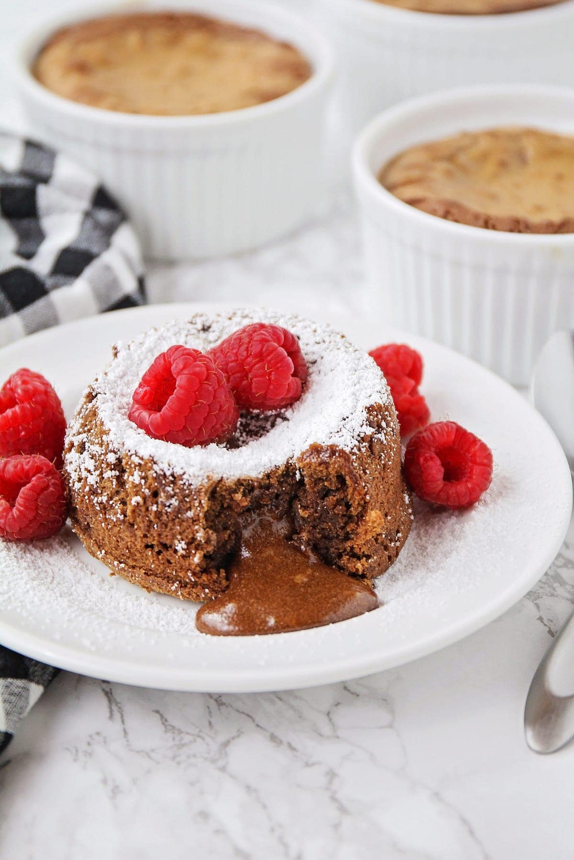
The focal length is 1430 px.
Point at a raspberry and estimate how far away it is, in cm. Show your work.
Pixel: (184, 400)
Opposite edges: (141, 378), (237, 425)
Size in pixels = √((237 − 141)² + (425 − 378)²) = 107 px
Actual size ≈ 2.5 cm
Distance = focal length × actual size / size in pixels = 1430 × 2.5 / 107 = 33.4 cm
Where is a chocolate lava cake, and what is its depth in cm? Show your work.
Pixel: (240, 476)
Opposite edges: (67, 483), (398, 450)
Size in pixels = √((398 − 67)² + (483 − 450)²) = 333 px
Actual size ≈ 7.8 cm
Distance = focal length × actual size / size in pixels = 1430 × 7.8 / 333 = 33.5 cm
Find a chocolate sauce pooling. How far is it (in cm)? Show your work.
Pixel: (281, 589)
Opposite edges: (201, 608), (371, 585)
Size in pixels = √((371 − 201)² + (608 − 585)²) = 172 px
Actual size ≈ 3.9 cm
Distance = focal length × actual size / size in pixels = 1430 × 3.9 / 172 = 32.4 cm
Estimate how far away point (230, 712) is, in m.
0.318
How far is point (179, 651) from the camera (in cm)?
30.0
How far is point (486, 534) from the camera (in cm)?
33.3
